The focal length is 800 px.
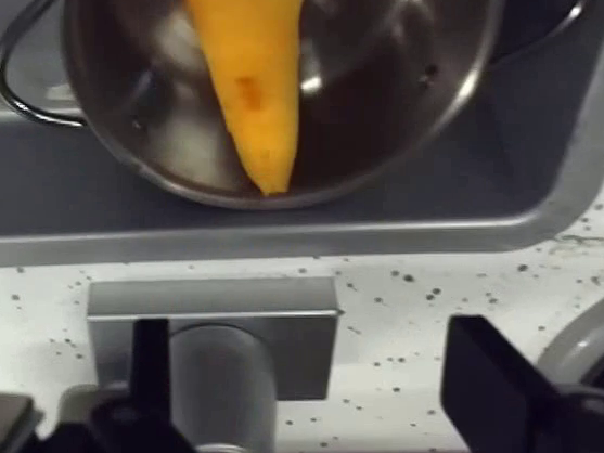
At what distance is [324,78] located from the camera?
24.2cm

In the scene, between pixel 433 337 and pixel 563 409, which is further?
pixel 433 337

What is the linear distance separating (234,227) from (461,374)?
0.109m

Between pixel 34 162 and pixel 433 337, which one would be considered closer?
pixel 34 162

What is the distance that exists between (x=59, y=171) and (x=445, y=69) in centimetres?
12.5

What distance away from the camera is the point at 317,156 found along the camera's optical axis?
245 millimetres

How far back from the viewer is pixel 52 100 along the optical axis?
251 mm

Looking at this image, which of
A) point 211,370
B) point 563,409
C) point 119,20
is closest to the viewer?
point 563,409

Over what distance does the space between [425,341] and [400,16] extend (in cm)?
13.4

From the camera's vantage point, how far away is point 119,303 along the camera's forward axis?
0.951 feet

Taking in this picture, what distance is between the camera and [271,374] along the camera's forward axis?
0.976ft

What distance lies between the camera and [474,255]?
0.286 metres

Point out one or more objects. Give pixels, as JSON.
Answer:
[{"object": "carrot", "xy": [244, 23]}]

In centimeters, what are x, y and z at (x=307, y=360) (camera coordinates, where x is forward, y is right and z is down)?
(30.5, 0.2, 5.1)

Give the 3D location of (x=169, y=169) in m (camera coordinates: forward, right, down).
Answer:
(0.229, -0.039, -0.017)

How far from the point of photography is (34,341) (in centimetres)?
29.9

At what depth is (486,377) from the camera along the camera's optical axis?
15.4 cm

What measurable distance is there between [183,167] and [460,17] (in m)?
0.086
